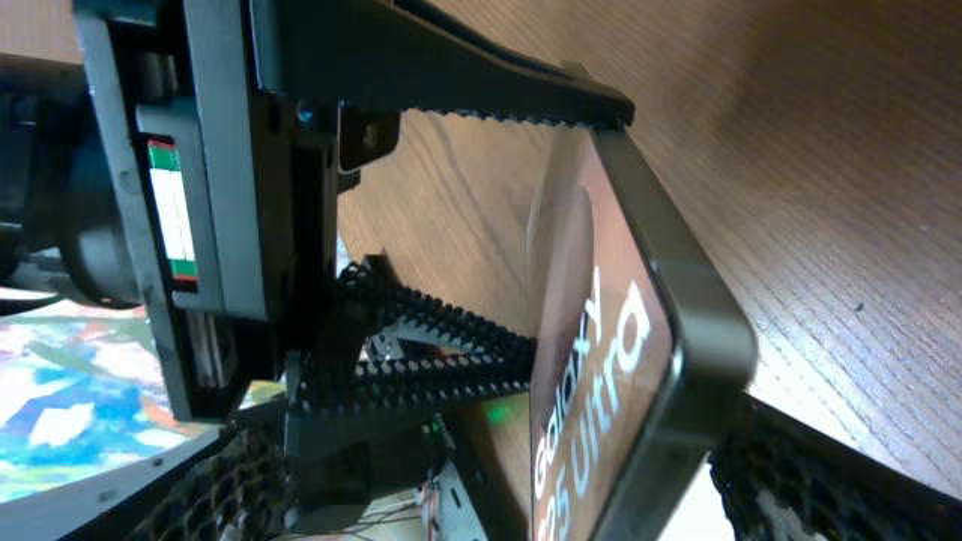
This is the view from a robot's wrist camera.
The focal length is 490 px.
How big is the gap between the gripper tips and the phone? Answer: 0.052 metres
